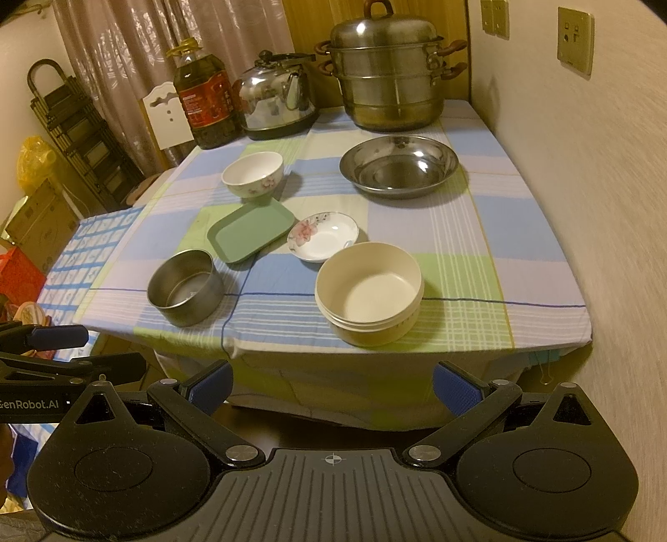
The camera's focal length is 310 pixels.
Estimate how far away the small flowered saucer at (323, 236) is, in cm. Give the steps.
True size ≈ 10.4 cm
Edge pixels: (291, 253), (352, 217)
Size in pixels = √((352 - 291)² + (253 - 217)²) = 71 px
Depth = focal length · true size / size in pixels = 310 · 10.4 / 71 = 45.4 cm
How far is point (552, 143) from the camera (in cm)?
36.0
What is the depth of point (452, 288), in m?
0.368
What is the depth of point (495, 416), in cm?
6.8
